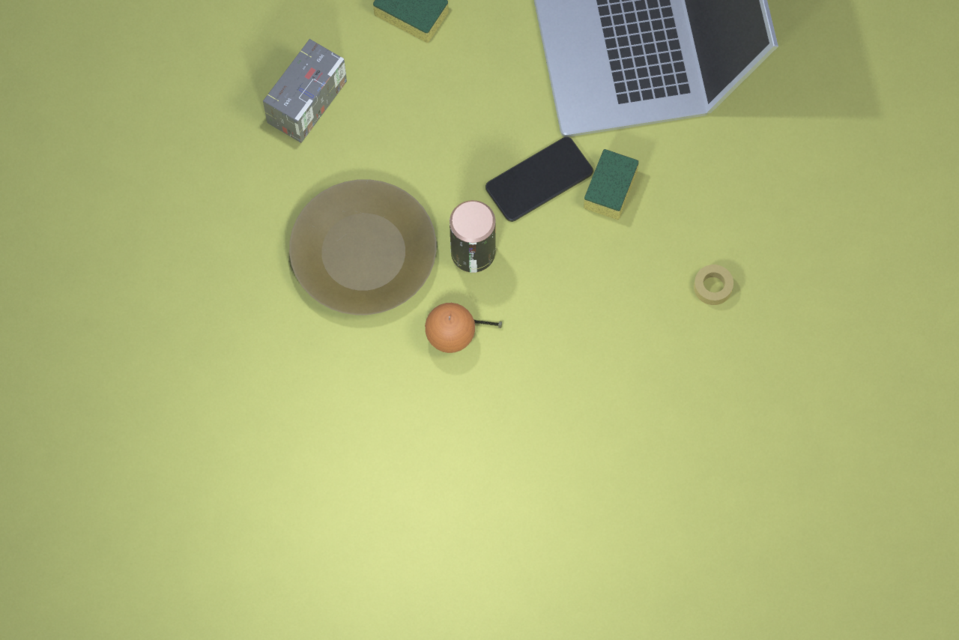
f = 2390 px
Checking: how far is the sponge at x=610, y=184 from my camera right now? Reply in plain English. From where the picture was taken, the sponge at x=610, y=184 is about 3.53 m away.
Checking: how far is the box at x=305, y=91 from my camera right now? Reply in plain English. From where the picture was taken, the box at x=305, y=91 is about 3.54 m away.
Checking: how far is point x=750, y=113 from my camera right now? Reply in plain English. From where the picture was taken, point x=750, y=113 is about 3.61 m away.
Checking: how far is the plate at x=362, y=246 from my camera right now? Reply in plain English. From where the picture was taken, the plate at x=362, y=246 is about 3.53 m away.
